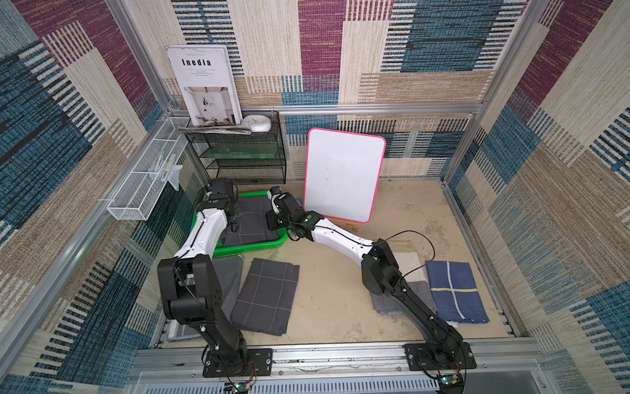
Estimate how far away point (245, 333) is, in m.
0.81
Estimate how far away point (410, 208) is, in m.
1.12
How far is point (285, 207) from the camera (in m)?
0.75
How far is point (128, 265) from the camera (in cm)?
74.6
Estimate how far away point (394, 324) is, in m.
0.82
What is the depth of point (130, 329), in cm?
74.5
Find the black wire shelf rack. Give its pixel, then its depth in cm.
(257, 157), 95.3 cm
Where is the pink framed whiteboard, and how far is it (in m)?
(354, 174), 0.954 m
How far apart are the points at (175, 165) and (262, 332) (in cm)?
61.2
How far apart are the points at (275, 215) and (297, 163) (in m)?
0.41
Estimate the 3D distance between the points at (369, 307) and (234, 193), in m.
0.58
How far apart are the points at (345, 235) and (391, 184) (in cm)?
63.7
